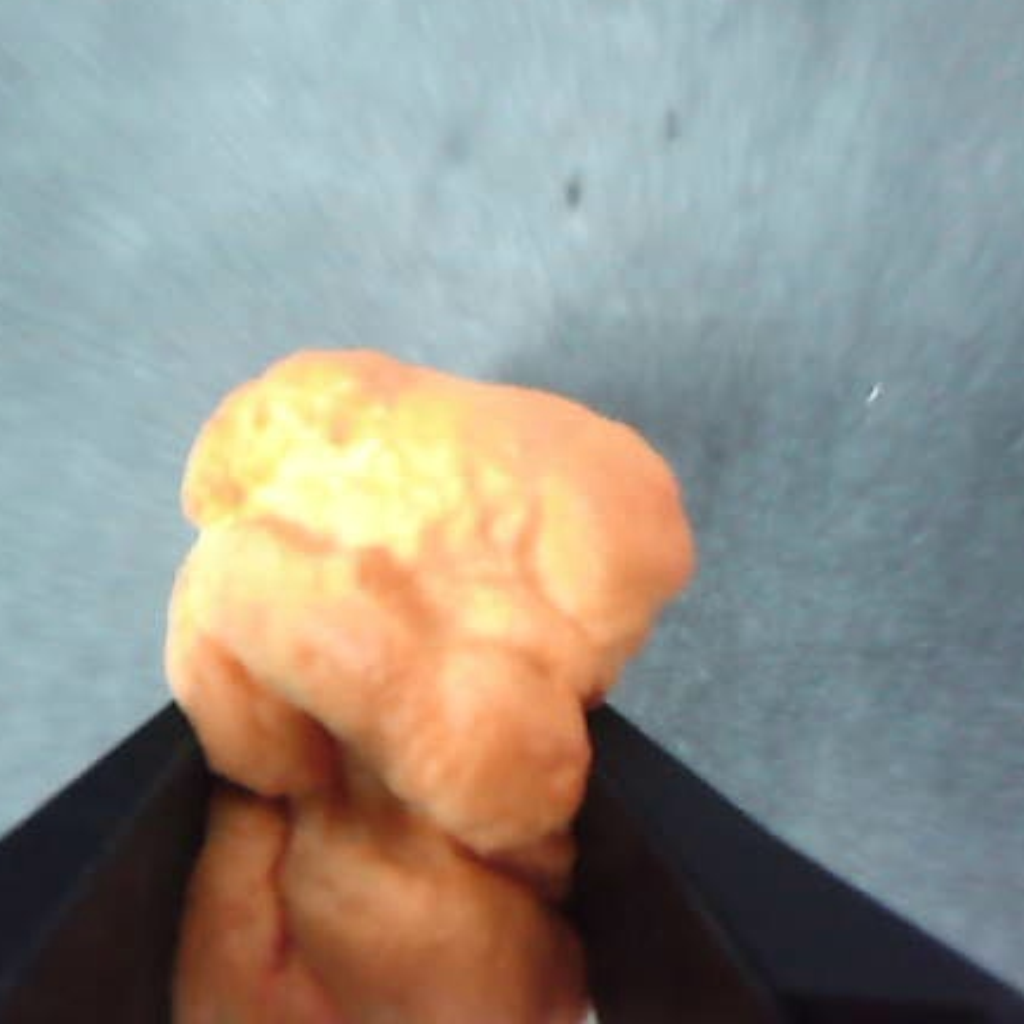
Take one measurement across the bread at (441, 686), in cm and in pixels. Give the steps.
Real size ≈ 4.0 cm
Opposite edges: (171, 686), (609, 686)
Apparent size = 609 − 171 = 438 px
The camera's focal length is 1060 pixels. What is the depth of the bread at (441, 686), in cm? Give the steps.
Depth = focal length × real size ÷ apparent size = 1060 × 4.0 ÷ 438 = 9.7 cm
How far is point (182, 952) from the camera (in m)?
0.097
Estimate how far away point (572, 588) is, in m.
0.093
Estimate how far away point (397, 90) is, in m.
0.211
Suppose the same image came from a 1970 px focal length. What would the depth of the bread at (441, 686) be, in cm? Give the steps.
Depth = focal length × real size ÷ apparent size = 1970 × 4.0 ÷ 438 = 18.0 cm
